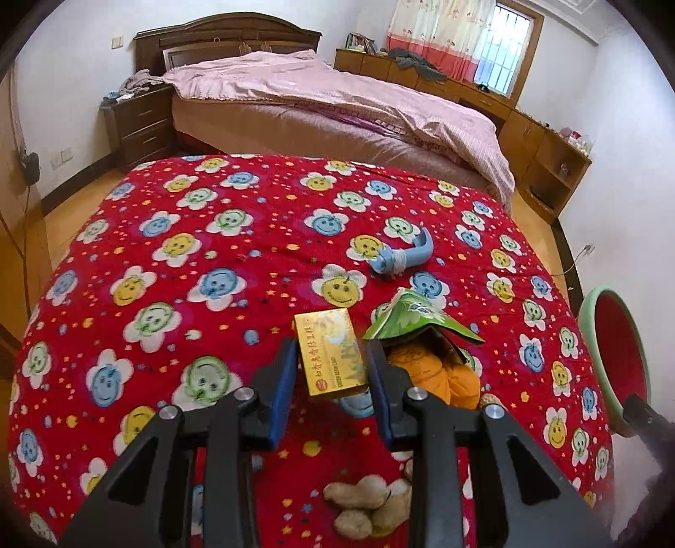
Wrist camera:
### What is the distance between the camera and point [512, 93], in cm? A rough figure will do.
202 cm

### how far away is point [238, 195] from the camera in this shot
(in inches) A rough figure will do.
9 in

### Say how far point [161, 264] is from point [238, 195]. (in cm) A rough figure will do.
11 cm

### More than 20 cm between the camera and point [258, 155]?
yes

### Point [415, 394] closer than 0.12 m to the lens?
yes

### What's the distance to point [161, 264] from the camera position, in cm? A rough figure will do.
17 cm

